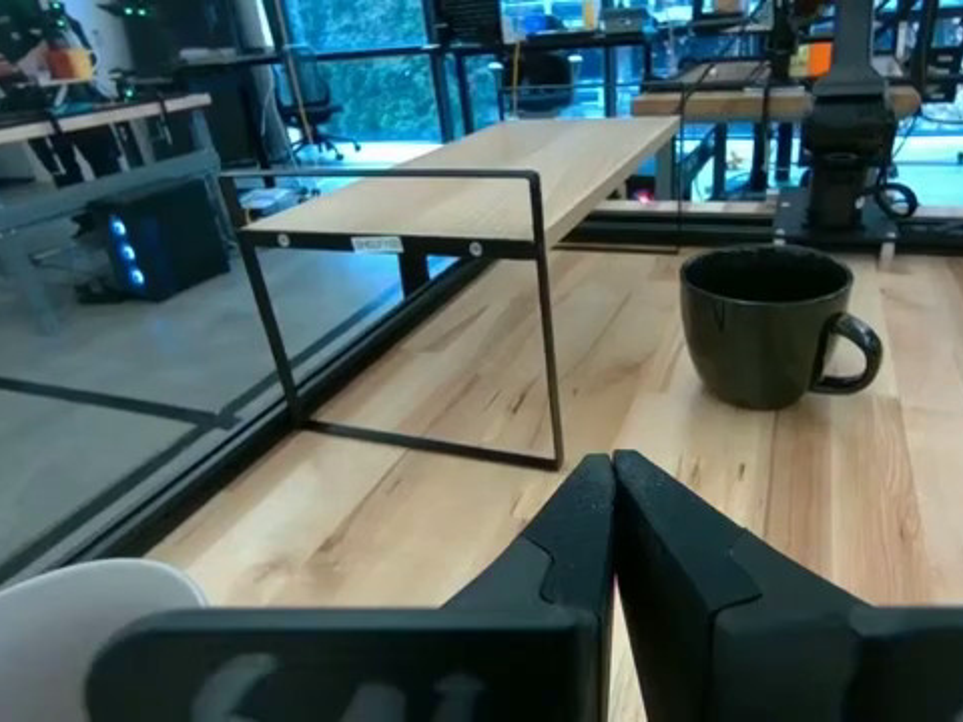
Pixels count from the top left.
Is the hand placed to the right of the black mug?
no
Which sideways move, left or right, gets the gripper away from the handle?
left
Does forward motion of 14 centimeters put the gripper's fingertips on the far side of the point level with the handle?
no
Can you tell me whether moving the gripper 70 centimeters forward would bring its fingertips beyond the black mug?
yes
